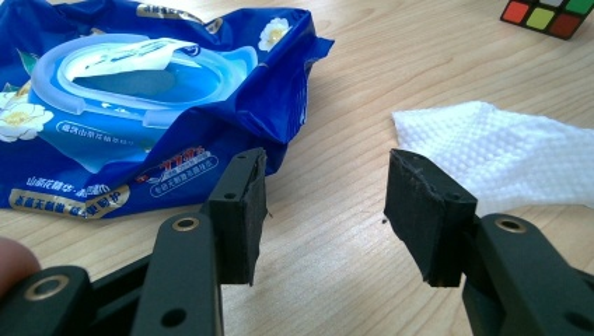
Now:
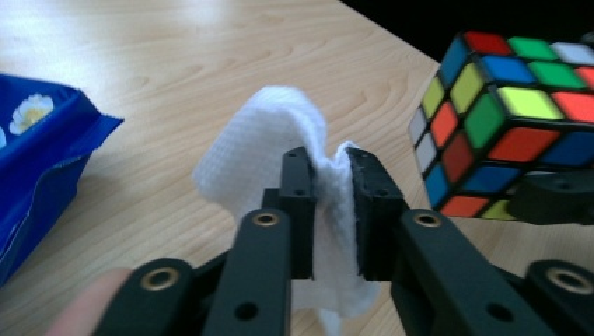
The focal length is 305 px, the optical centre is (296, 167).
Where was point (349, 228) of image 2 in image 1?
moved
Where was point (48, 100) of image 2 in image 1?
[284, 21]
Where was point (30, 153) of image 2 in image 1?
[290, 50]
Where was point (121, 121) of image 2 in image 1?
[332, 42]
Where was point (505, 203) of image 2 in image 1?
moved
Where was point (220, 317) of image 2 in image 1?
on the gripper
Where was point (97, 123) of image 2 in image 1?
[317, 42]
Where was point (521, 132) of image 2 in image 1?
out of view
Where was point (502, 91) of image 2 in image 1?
out of view
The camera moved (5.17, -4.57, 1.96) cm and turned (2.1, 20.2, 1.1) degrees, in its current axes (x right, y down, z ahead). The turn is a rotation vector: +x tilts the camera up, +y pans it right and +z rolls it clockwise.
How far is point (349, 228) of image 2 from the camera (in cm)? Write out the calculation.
In image 1: it moved, so can't triangulate
Depth by eye ≈ 8.8 cm
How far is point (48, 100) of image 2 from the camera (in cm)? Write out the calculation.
In image 1: (284, 21)
Lens distortion: small
With the camera's turn undone = (284, 21) rotated by (-2.1, -20.2, -1.1) degrees = (168, 25)
Disparity in x = 168 − 48 = 120 px
Pixels from centre = 168 − 296 = -128 px
Depth = (focal length × move right − pixels from centre × move ahead) / disparity = (305 × 5.17 − (-128) × 1.96) / 120 = (1576.85 − (-250.88)) / 120 = 1827.73 / 120 = 15.2 cm
